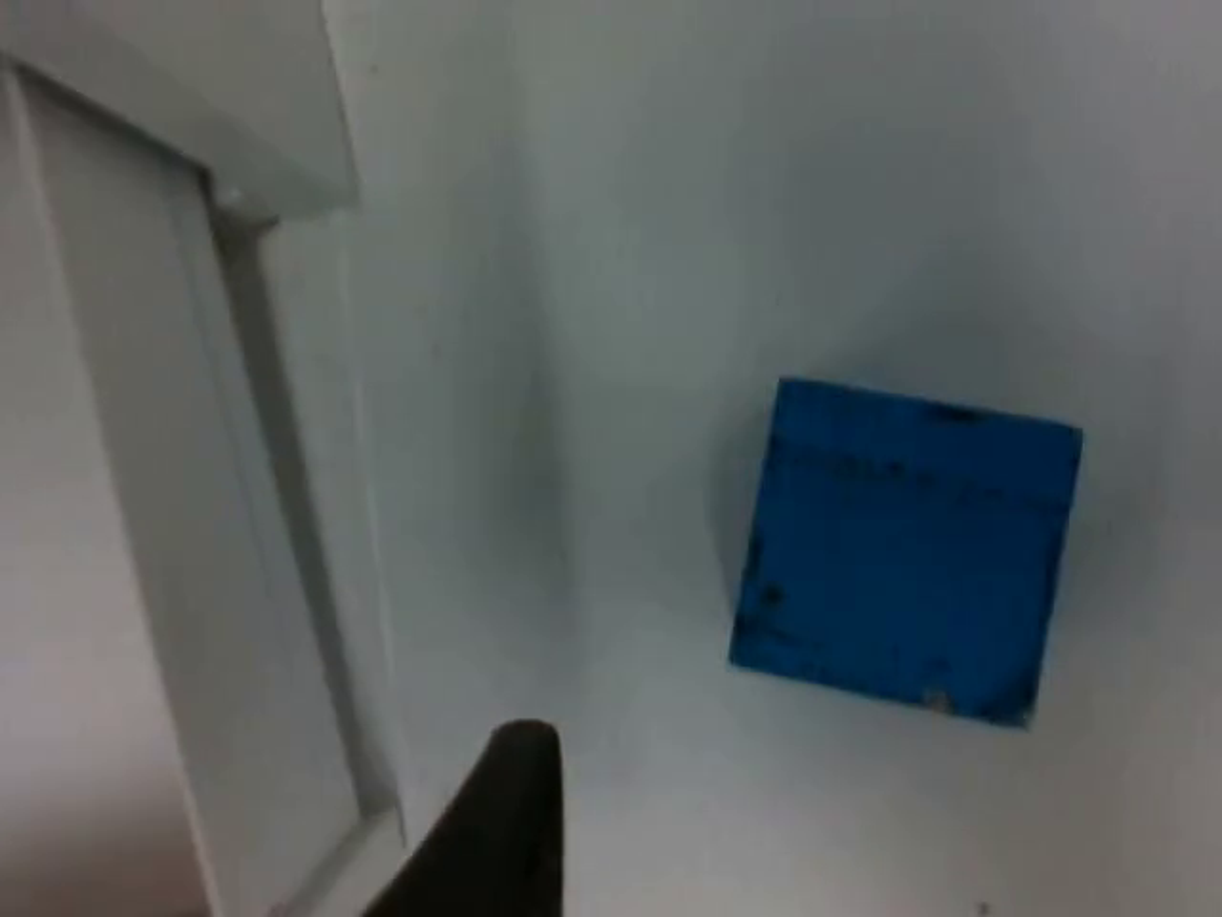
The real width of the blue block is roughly 5 cm.
